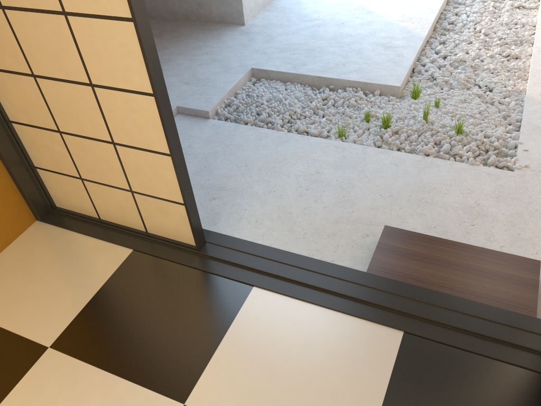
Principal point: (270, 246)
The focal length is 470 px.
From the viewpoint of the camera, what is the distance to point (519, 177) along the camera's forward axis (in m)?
2.64

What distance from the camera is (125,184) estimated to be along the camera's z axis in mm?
2135

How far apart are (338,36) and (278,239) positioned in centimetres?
244

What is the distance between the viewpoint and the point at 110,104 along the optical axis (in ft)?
5.94

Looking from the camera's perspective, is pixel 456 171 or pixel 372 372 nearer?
pixel 372 372

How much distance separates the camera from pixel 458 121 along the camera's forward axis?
3119 mm

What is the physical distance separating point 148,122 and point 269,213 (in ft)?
3.20

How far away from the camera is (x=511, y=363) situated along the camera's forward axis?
1.71 metres

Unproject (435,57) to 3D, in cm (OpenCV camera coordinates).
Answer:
(130, -149, 368)

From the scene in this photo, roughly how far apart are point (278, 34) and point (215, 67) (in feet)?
2.52

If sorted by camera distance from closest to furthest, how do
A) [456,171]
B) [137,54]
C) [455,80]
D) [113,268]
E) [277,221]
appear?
[137,54] → [113,268] → [277,221] → [456,171] → [455,80]

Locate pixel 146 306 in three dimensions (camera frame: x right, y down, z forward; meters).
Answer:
(-0.54, 0.26, 2.04)

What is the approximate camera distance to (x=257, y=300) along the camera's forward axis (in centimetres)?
202

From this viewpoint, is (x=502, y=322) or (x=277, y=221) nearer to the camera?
(x=502, y=322)

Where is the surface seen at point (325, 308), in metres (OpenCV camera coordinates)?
(0.23, 0.26, 1.96)

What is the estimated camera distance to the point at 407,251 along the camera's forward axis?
2.18m

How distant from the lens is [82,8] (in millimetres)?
1547

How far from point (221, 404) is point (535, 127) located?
2625mm

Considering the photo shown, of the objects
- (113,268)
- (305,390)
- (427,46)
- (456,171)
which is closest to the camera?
(305,390)

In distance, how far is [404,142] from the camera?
3.01 meters

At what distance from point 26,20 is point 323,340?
162 centimetres

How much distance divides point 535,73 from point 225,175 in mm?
2458

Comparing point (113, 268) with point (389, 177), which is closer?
point (113, 268)
